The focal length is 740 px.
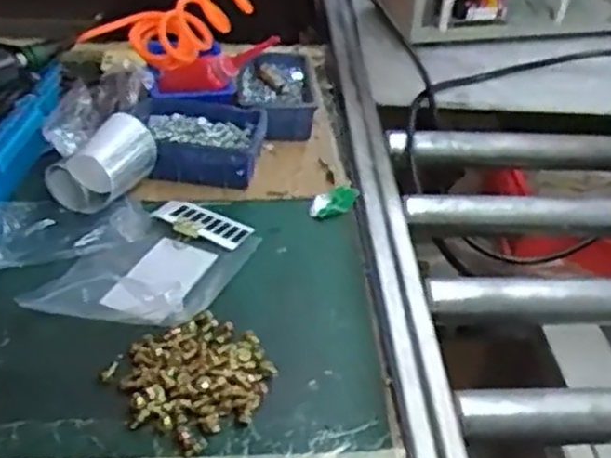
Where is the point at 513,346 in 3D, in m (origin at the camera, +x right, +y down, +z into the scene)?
(0.354, 0.201, 1.254)

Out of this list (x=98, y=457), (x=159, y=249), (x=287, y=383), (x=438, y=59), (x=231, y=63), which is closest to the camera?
(x=98, y=457)

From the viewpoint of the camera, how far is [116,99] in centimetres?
89.8

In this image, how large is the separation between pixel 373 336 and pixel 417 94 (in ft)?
1.611

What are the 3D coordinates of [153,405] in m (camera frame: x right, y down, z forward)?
(-0.117, 0.136, 0.573)

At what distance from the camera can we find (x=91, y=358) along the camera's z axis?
2.006 ft

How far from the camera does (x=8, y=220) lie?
2.429 feet

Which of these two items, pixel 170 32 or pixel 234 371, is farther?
pixel 170 32

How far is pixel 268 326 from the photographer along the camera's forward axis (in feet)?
2.114

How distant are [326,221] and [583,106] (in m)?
0.517

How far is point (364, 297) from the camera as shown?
27.02 inches

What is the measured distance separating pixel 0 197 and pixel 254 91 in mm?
335

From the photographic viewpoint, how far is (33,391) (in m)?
0.590

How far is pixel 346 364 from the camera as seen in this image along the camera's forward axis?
620 millimetres

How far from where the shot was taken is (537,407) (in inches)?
24.92

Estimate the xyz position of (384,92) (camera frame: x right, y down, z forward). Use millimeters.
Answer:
(113, -195, 1061)

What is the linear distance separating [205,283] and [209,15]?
0.370 m

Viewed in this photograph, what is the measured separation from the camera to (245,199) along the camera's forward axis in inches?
31.74

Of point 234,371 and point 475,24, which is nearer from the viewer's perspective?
point 234,371

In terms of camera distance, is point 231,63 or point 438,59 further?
point 438,59

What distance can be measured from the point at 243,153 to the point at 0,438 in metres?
0.374

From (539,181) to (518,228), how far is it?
11.84 inches

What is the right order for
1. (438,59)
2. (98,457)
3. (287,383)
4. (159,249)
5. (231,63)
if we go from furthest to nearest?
(438,59)
(231,63)
(159,249)
(287,383)
(98,457)
